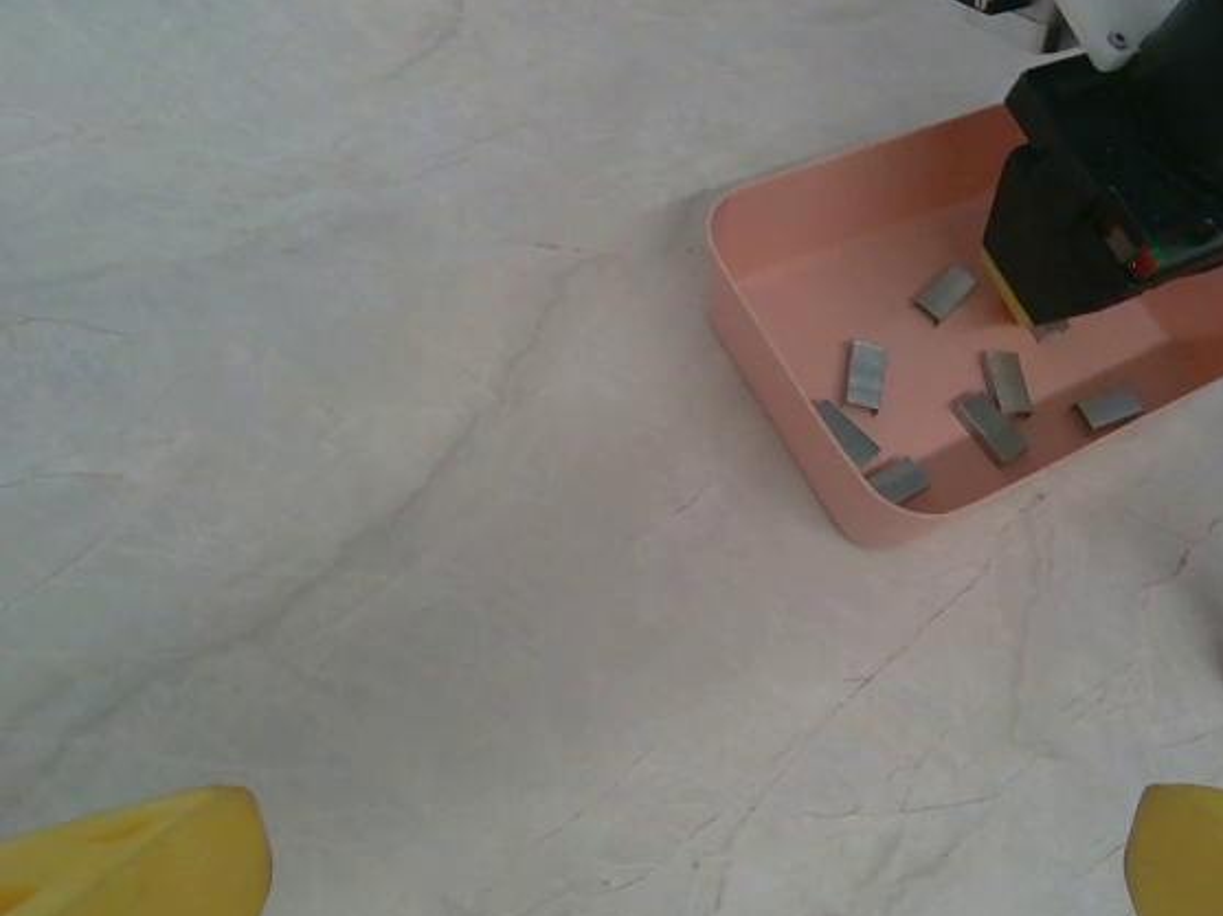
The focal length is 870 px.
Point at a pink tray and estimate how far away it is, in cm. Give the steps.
Location: (826, 247)
Endpoints: (907, 134), (1070, 451)
Size in pixels = √((1070 − 907)² + (451 − 134)²) = 356 px
Real size ≈ 12.9 cm
Distance from the camera = focal length × real size ÷ size in pixels = 870 × 12.9 ÷ 356 = 31.5 cm
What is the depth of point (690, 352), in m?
0.310
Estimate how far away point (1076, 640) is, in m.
0.283
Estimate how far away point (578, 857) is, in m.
0.239
